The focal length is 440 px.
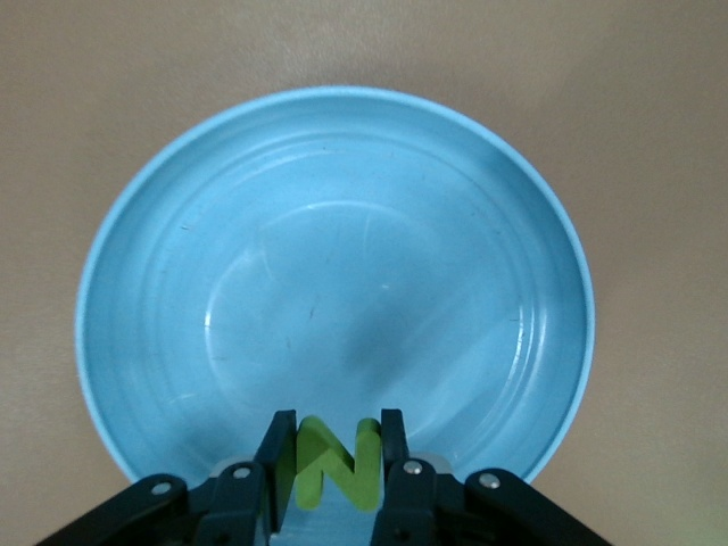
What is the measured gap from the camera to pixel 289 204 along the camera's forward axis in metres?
0.17

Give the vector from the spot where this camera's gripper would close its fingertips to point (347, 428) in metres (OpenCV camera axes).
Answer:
(0.002, 0.010, 0.036)

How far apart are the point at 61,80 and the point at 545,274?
0.20 metres

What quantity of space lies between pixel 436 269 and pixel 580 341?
0.06 m

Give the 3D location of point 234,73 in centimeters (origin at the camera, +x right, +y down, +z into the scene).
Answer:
(-4.9, -7.5, 16.3)

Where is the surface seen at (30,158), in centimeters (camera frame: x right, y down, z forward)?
(-12.7, -4.4, 16.5)

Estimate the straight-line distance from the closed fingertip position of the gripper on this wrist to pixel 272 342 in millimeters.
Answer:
49

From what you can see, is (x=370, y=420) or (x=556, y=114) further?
(x=556, y=114)

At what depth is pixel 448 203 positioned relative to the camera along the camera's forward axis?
0.17m

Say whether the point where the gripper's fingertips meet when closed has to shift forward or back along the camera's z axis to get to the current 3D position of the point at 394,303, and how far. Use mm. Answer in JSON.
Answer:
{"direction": "forward", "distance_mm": 24}

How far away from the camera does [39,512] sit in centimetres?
20.0

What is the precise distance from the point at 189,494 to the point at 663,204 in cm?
20.9

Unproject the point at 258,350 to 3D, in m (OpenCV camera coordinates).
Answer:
(-0.046, 0.033, 0.188)

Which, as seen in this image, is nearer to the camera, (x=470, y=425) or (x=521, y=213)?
(x=521, y=213)

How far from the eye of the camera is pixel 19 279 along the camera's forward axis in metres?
0.17

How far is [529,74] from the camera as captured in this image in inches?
6.75

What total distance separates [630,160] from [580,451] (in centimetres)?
13.9

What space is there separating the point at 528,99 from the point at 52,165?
7.32 inches

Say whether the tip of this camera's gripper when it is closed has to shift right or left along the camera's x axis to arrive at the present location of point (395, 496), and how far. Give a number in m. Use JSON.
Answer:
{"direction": "right", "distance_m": 0.018}

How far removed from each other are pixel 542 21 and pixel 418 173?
7.5cm

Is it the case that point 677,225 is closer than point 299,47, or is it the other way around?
point 299,47

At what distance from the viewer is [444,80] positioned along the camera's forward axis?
0.556 ft

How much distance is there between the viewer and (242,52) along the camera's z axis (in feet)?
0.53

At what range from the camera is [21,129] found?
0.16m

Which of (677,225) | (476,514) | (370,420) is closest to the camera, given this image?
(476,514)

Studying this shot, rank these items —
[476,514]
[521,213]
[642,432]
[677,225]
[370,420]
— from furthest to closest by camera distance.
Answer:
[642,432]
[677,225]
[521,213]
[370,420]
[476,514]

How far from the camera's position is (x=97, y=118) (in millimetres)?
163
